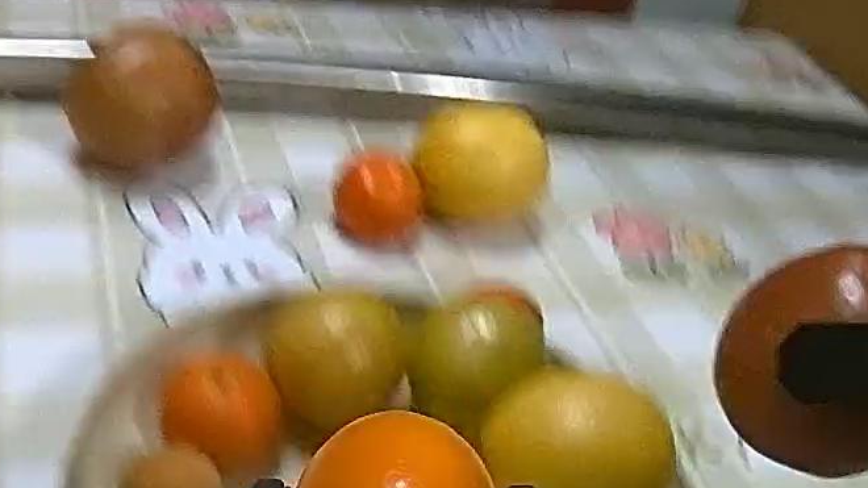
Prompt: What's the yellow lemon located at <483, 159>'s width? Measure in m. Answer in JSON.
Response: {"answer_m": 0.061}

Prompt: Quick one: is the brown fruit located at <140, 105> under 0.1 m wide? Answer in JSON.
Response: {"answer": true}

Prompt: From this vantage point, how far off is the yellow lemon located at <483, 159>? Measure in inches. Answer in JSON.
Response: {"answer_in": 16.5}

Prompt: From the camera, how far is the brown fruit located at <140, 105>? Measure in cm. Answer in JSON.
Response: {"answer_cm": 39.1}

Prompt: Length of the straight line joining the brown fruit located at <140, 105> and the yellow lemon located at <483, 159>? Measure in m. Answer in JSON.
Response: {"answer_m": 0.147}

